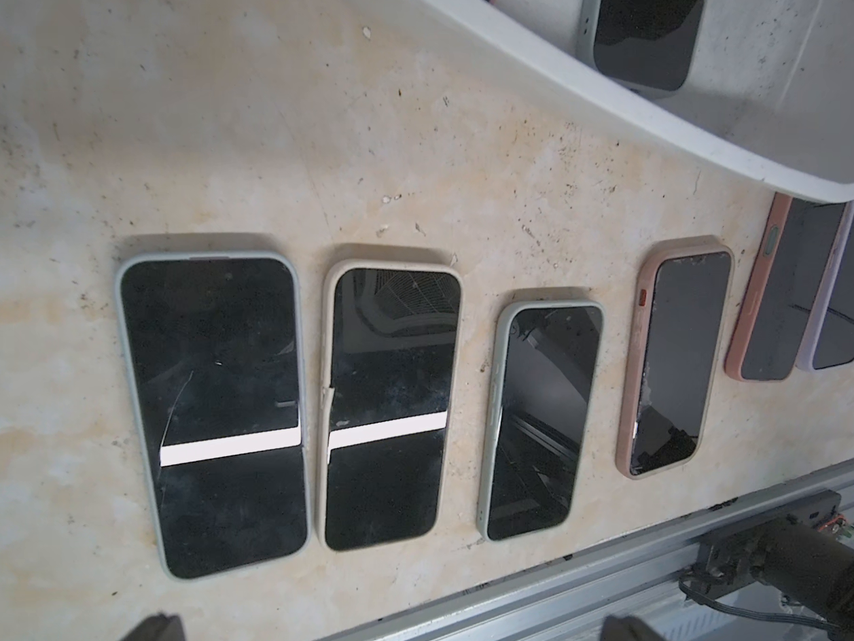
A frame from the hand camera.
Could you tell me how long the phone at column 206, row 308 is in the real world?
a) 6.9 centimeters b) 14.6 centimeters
b
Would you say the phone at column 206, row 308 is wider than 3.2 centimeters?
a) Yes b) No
a
